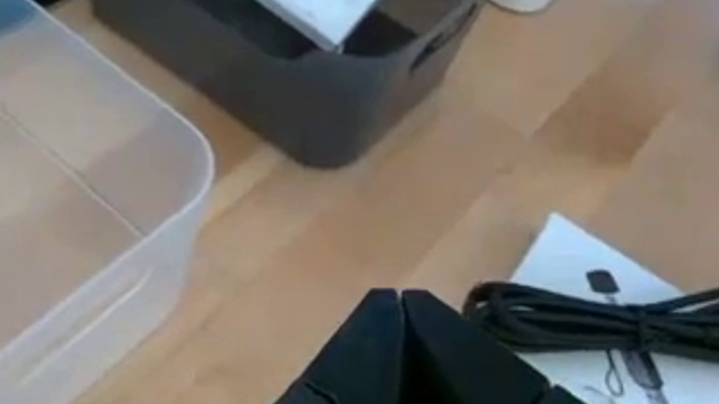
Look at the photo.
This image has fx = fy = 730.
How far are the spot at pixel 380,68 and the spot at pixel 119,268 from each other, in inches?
roughly 5.2 inches

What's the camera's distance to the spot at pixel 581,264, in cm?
roughly 33.0 centimeters

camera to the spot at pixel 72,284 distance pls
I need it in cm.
roughly 28.8 centimeters

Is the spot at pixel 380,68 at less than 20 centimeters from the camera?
no

